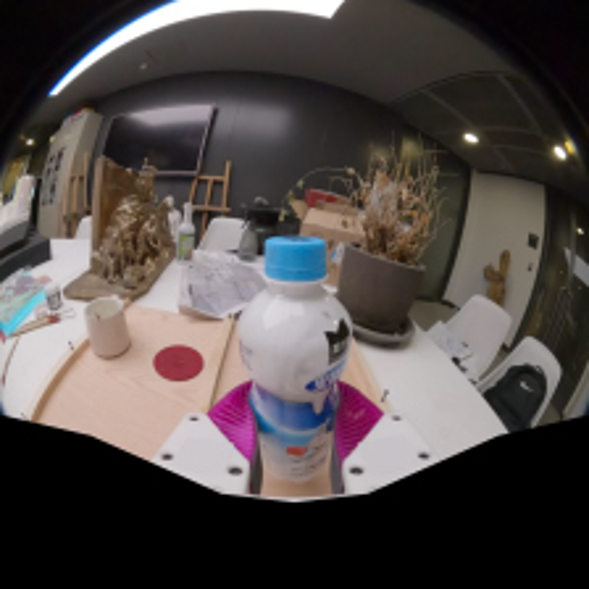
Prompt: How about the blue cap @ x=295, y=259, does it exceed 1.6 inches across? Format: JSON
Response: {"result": false}

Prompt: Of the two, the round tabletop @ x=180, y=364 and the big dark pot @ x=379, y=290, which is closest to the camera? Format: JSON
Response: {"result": "round tabletop"}

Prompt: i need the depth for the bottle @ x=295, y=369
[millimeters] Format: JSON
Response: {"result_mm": 88}

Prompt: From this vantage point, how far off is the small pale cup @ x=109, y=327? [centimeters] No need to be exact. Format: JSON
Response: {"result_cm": 27}

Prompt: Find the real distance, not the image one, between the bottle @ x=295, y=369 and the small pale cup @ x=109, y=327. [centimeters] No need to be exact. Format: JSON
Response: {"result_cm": 35}

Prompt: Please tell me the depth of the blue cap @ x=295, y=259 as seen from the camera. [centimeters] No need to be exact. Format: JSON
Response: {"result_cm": 9}

